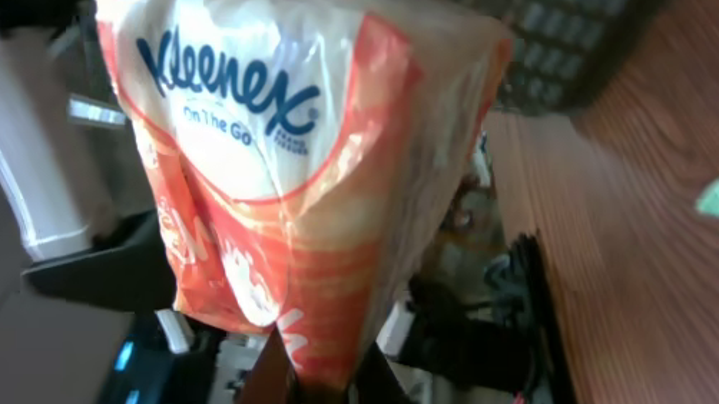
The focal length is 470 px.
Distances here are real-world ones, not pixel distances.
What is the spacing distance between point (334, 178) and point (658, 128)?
1.476 ft

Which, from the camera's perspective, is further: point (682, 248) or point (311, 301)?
point (682, 248)

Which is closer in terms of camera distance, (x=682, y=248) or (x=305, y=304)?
(x=305, y=304)

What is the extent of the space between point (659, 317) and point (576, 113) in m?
0.256

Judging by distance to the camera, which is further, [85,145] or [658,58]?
[658,58]

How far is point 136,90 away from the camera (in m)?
0.070

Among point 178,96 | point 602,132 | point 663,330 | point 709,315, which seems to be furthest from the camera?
point 602,132

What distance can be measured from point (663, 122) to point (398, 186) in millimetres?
442

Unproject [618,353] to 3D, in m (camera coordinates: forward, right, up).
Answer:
(0.397, 0.212, -0.124)

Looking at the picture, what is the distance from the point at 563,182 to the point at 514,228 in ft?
0.316

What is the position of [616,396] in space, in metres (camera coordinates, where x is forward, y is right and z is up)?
(0.386, 0.205, -0.154)

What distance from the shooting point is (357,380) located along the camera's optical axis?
0.239 feet

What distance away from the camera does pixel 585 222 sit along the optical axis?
478mm

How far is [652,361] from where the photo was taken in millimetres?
365

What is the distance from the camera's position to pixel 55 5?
312 mm

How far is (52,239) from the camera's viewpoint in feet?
1.172

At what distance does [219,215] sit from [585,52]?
50.8cm

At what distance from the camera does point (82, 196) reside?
36.1 cm

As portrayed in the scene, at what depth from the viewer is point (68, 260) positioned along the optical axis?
360 mm

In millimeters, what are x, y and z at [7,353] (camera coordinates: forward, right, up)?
(2420, -1888, -812)

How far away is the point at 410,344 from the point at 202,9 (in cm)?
40.9

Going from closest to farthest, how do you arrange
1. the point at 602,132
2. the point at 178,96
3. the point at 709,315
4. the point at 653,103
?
the point at 178,96 → the point at 709,315 → the point at 653,103 → the point at 602,132

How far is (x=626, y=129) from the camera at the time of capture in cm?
45.6
